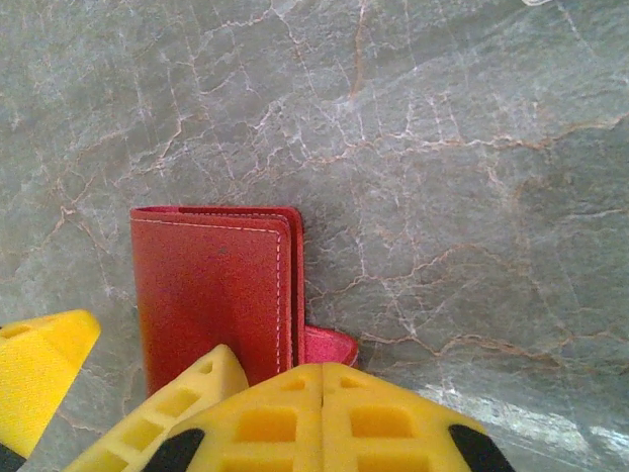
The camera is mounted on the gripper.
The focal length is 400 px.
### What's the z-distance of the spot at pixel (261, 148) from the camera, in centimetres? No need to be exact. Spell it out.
Fourteen centimetres

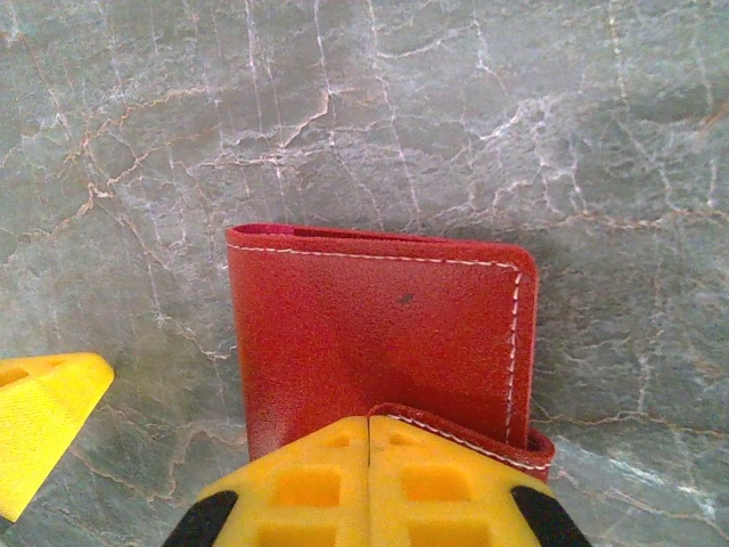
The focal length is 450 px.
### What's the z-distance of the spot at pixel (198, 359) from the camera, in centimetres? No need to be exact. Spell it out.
Fifteen centimetres

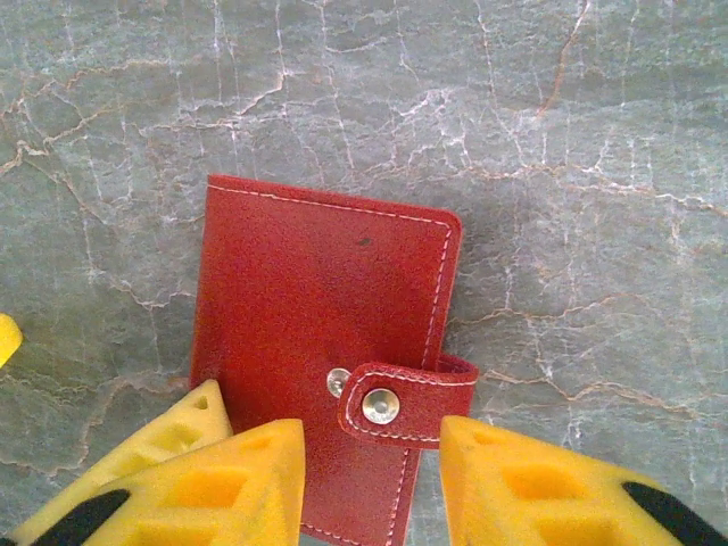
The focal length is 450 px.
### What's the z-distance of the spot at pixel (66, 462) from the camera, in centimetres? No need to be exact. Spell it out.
Eighteen centimetres

